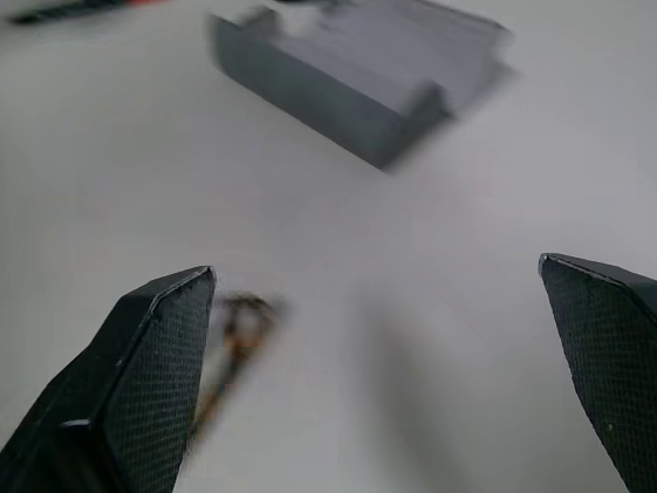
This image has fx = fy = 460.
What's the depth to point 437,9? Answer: 30.1 centimetres
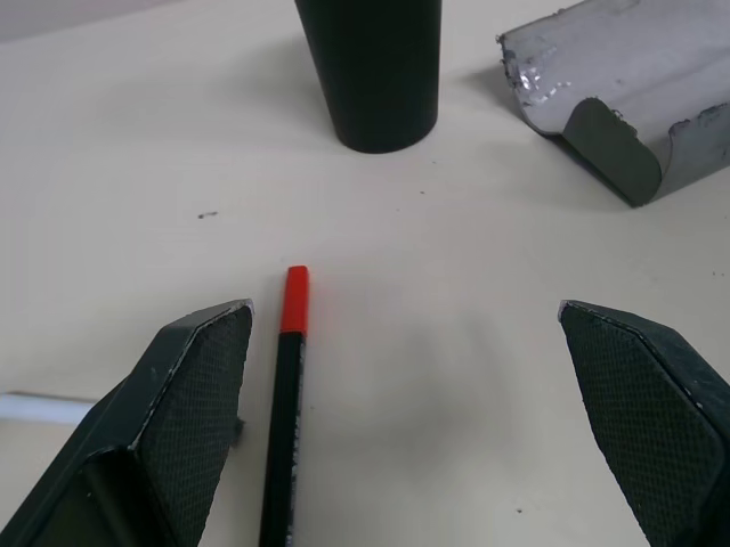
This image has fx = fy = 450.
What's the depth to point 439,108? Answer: 26.3 centimetres
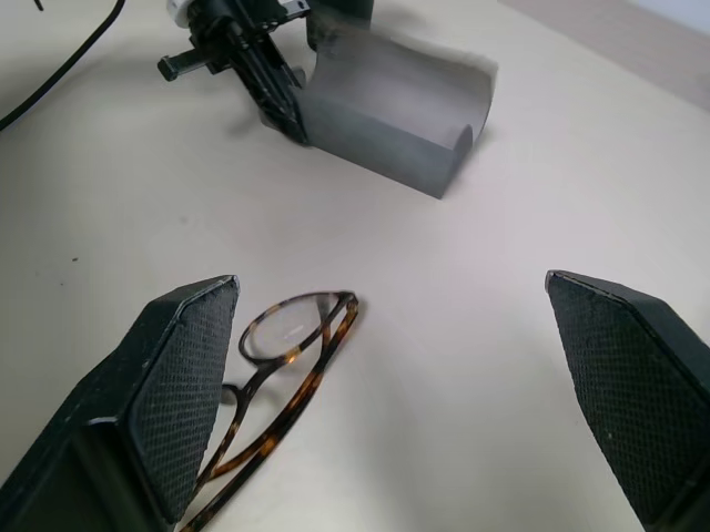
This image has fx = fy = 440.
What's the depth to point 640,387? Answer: 6.9 centimetres
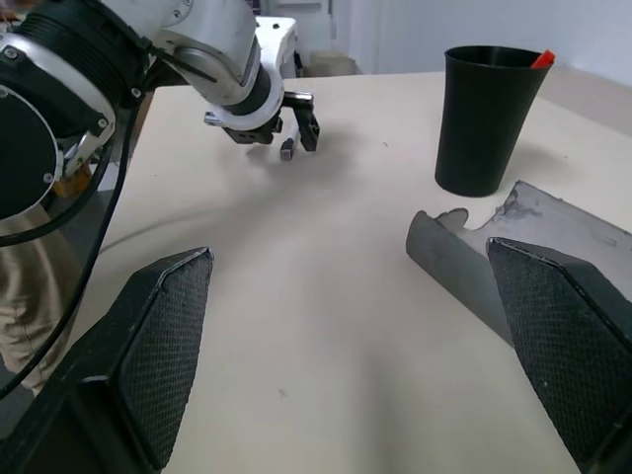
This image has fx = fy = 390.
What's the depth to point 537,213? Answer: 29.9 centimetres
